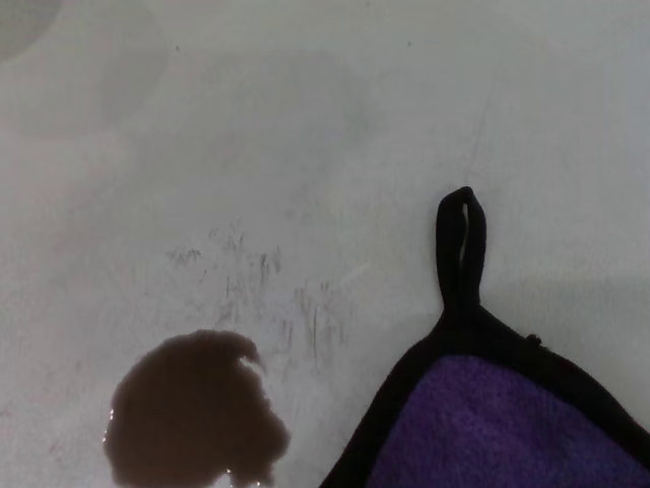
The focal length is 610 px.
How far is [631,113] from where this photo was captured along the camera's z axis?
0.247 metres

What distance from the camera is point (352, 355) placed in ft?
0.689

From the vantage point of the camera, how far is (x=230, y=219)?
0.750ft

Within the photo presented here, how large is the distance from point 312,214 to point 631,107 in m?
0.135

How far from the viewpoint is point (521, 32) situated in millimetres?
261

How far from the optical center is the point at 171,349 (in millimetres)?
210

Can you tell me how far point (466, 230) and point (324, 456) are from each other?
9.4 centimetres

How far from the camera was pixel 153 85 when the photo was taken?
250mm

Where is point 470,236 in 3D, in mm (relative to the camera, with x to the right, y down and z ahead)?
(51, -3, 224)

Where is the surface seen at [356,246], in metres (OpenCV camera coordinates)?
(0.009, 0.000, 0.225)

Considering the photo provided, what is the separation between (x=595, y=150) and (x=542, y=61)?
45 millimetres

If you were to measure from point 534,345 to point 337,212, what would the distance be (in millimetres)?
83

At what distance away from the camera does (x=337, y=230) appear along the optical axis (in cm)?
22.7

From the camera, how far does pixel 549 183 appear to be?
235mm

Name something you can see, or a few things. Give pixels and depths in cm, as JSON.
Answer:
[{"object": "stain", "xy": [194, 412], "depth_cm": 20.2}]
